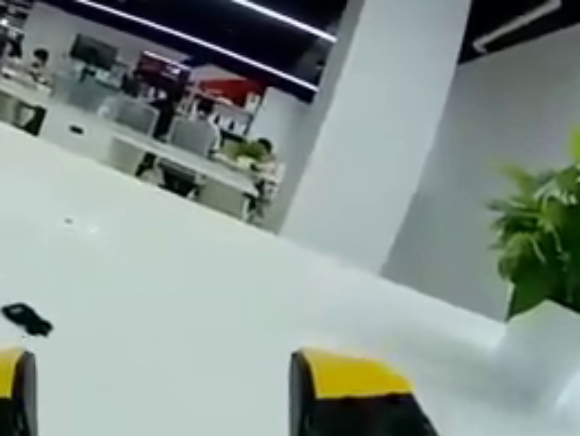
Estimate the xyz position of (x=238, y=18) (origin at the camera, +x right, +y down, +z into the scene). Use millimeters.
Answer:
(-414, -1812, 4003)

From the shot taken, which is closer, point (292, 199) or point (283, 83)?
point (292, 199)

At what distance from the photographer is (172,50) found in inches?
155.53

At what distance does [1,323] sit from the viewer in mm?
229

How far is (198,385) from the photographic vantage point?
0.28 m

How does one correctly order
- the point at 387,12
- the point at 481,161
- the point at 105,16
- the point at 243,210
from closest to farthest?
the point at 387,12 < the point at 481,161 < the point at 243,210 < the point at 105,16

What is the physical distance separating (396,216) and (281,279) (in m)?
2.10

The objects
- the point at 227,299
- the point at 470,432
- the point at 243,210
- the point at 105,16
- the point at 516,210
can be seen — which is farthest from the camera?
the point at 105,16

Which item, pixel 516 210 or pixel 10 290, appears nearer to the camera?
pixel 10 290

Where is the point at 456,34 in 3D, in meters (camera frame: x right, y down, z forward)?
(1.049, -1.027, 2.531)

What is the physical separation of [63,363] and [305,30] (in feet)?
14.08

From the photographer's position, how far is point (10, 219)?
39.2 centimetres

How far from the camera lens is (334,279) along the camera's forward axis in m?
0.85

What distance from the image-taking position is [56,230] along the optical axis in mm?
432

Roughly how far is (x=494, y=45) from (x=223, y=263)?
3.33m

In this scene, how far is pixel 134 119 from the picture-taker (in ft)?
12.99

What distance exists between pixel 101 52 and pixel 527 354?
13.832 ft

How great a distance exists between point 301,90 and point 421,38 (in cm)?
188.2

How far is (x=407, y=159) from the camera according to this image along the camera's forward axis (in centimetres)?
262.5

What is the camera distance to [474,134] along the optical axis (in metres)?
3.11

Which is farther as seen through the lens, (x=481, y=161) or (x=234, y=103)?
(x=234, y=103)

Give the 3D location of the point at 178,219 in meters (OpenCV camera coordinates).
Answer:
(-0.190, 0.003, 0.788)

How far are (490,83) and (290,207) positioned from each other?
1.81 meters
